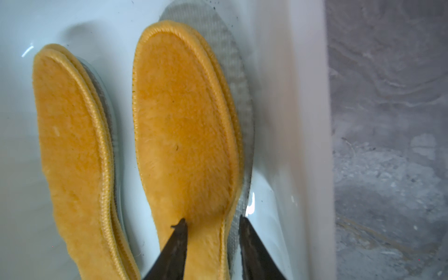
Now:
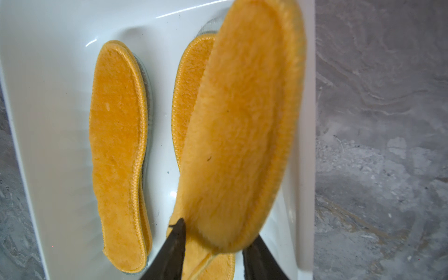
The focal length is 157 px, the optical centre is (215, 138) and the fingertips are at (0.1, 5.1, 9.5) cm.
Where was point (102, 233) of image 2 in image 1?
[79, 275]
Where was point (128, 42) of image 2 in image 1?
[75, 45]
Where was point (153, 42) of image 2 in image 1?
[106, 41]
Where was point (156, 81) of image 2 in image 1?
[117, 91]
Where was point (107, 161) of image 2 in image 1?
[68, 197]
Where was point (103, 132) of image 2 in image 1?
[57, 163]
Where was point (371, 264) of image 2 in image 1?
out of view
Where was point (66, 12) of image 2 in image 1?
out of view
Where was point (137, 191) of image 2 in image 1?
[110, 227]
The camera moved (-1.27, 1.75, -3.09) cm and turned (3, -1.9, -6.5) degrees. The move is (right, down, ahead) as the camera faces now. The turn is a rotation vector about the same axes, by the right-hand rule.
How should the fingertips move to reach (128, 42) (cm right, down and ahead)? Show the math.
Match in image 1: (75, 45)
Lens distortion: small, but non-square pixels can throw off triangulation
Estimated depth ≈ 16.8 cm
Right of the camera ≈ -9.2 cm
Down from the camera ≈ -9.5 cm
From the fingertips = (right, down, depth) - fingertips = (-9.2, -9.5, 16.8) - (0.1, 5.1, 9.5) = (-9.3, -14.6, 7.3) cm
Between the fingers? no
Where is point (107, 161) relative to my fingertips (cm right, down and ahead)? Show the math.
Match in image 1: (68, 197)
Lens distortion: small
Without the rotation = (68, 197) rotated by (-3, 1.9, 6.5) degrees = (69, 188)
Disparity in x = 69 - 107 = -38 px
Pixels from centre = 69 - 215 = -146 px
Depth = (focal length · move right - pixels from centre · move ahead) / disparity = (157 · (-1.27) - (-146) · (-3.09)) / (-38) = (-199.39 - 451.14) / (-38) = -650.53 / (-38) = 17.1 cm
Right of the camera = (x - centre x) · depth / focal length = (107 - 215) · 17.1 / 157 = -11.8 cm
Down from the camera = (y - centre y) · depth / focal length = (161 - 138) · 17.1 / 157 = 2.5 cm
From the fingertips = (right, down, depth) - fingertips = (-11.8, 2.5, 17.1) - (0.1, 5.1, 9.5) = (-11.9, -2.6, 7.6) cm
Between the fingers? no
